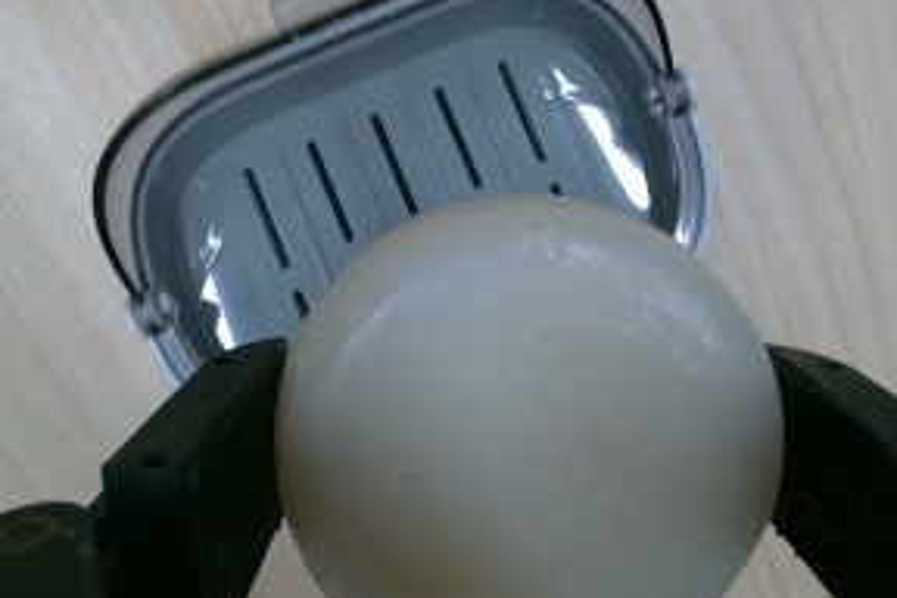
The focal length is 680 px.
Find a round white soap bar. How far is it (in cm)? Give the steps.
Position in the image: (531, 406)
Edges: (278, 442), (780, 442)
Size in pixels = 780 - 278 = 502 px
True size: about 6.3 cm
Distance from the camera = focal length * true size / size in pixels = 680 * 6.3 / 502 = 8.5 cm
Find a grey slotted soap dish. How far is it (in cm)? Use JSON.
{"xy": [487, 85], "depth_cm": 18.1}
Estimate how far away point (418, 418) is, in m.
0.079
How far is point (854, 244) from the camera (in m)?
0.211
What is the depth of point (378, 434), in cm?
8.0
